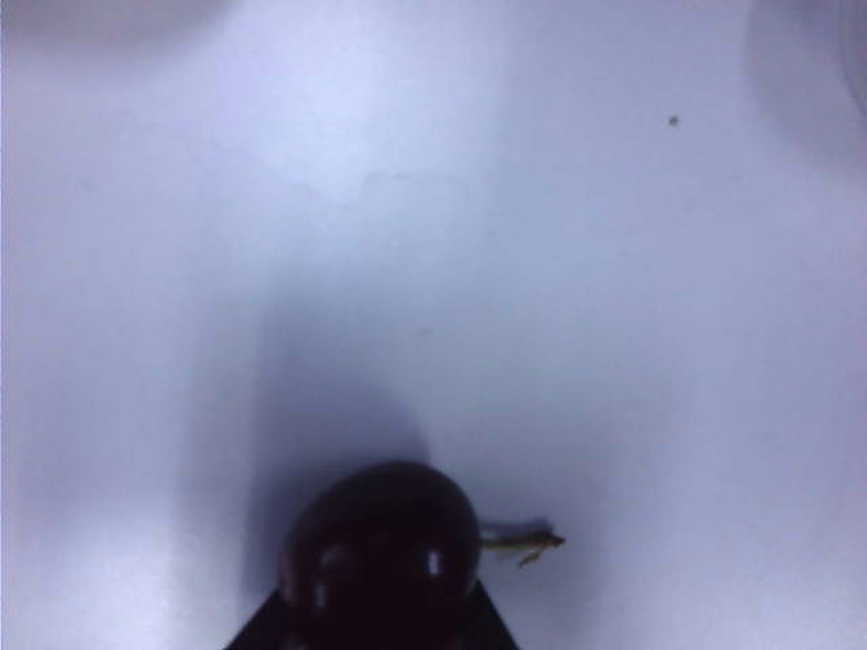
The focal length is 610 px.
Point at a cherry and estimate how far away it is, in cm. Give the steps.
Pixel: (381, 555)
Opposite edges: (283, 555), (478, 555)
Size in the image = 478 - 283 = 195 px
Real size ≈ 2.6 cm
Distance = focal length · real size / size in the image = 610 · 2.6 / 195 = 8.1 cm
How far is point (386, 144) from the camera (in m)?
0.094
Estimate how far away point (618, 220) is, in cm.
9.8
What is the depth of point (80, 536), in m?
0.099
